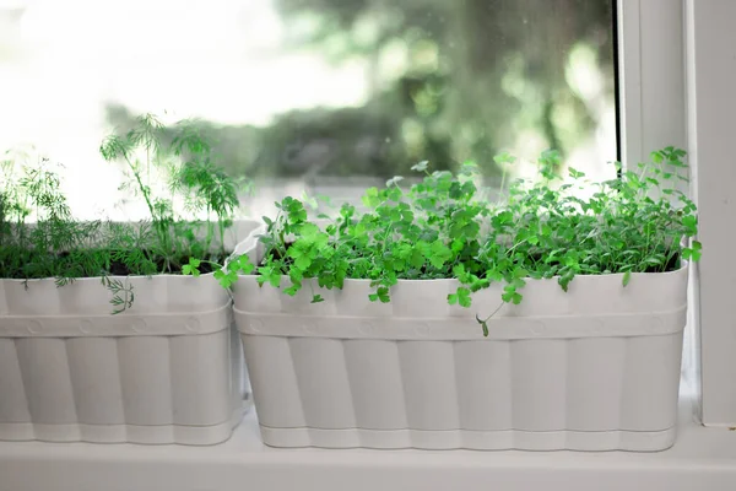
The white rectangular planter at (466, 373) — real length? Give it in centimetres.
Answer: The span of the white rectangular planter at (466, 373) along its longest direction is 37.8 cm.
